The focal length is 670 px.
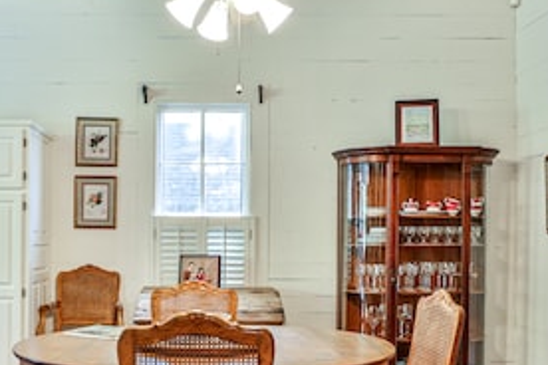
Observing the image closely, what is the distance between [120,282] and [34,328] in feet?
2.45

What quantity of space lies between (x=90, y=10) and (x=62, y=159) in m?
1.17

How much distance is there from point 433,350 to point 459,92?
126 inches

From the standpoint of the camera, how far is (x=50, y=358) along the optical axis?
2.25m

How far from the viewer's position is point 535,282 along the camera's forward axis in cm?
515

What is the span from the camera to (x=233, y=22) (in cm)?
523

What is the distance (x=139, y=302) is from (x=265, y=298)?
2.91 ft

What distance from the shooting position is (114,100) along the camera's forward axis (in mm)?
5181

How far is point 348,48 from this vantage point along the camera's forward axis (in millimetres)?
5414

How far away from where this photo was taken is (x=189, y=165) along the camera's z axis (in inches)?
206

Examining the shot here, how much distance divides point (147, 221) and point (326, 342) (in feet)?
8.67

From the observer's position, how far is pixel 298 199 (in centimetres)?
526

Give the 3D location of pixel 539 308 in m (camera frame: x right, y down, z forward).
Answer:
(1.89, 0.93, 5.08)

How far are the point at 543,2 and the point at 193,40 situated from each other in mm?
2524

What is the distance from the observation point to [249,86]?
530 centimetres

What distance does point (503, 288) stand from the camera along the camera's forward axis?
534 centimetres

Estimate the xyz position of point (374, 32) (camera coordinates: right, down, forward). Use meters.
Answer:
(0.75, -1.14, 5.44)

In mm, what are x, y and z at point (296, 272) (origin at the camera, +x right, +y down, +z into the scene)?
(163, 706, 5218)
